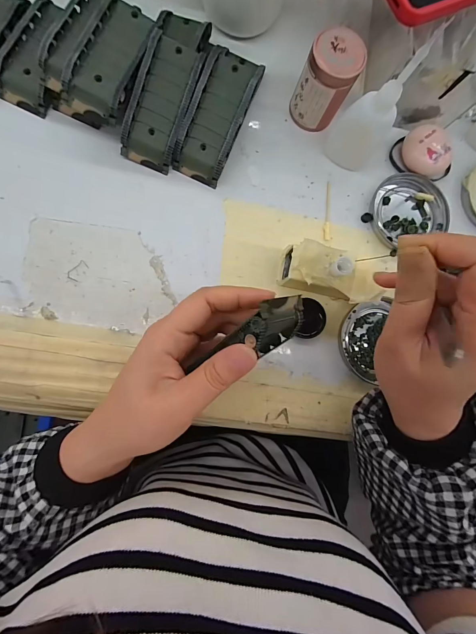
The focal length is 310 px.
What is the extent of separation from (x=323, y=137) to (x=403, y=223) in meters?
0.116

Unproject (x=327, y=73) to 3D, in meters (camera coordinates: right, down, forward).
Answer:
(0.070, -0.192, 0.241)

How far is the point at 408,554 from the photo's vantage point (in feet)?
0.853

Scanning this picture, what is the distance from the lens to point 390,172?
30.5 cm

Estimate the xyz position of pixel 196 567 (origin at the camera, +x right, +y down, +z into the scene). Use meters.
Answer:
(-0.023, 0.139, 0.174)

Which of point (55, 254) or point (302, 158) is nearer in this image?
point (55, 254)

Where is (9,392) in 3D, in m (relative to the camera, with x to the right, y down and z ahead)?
(-0.181, 0.059, 0.245)

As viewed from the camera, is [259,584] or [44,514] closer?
[259,584]

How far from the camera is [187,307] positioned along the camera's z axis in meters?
0.193

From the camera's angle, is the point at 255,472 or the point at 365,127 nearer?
the point at 365,127

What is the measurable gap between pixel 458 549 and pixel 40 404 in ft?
1.134

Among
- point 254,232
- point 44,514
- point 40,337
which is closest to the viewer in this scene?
point 44,514

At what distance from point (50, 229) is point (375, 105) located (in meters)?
0.285

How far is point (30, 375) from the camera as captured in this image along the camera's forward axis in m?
0.243

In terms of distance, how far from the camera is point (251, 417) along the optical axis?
0.271 m

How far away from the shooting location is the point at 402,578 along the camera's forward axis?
271mm

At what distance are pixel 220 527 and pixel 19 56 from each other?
40.0 cm

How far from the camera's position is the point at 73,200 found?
265 mm

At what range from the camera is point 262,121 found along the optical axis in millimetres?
294

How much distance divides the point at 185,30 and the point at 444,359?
33.7 centimetres

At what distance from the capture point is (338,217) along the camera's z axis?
0.298m

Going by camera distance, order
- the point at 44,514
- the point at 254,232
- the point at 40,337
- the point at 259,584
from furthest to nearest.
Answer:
1. the point at 254,232
2. the point at 40,337
3. the point at 44,514
4. the point at 259,584
